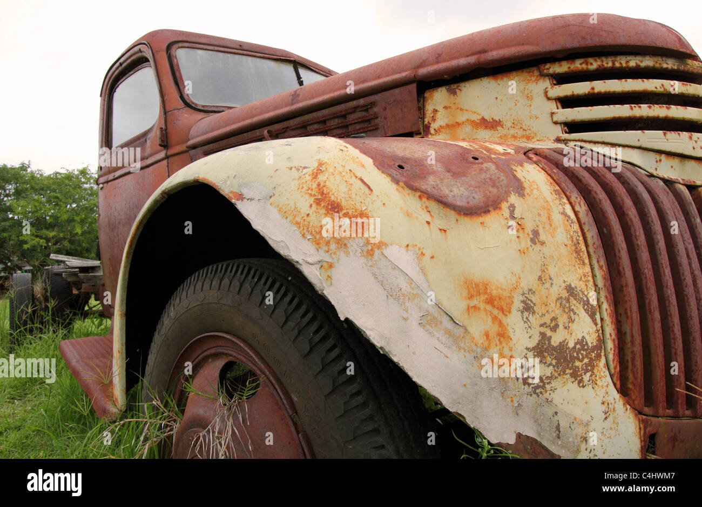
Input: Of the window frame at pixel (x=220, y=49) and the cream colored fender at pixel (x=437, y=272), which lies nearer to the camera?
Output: In this photo, of the window frame at pixel (x=220, y=49) and the cream colored fender at pixel (x=437, y=272), the one closer to the camera is the cream colored fender.
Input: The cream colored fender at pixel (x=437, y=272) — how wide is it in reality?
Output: Side to side, the width of the cream colored fender at pixel (x=437, y=272) is about 44 centimetres.
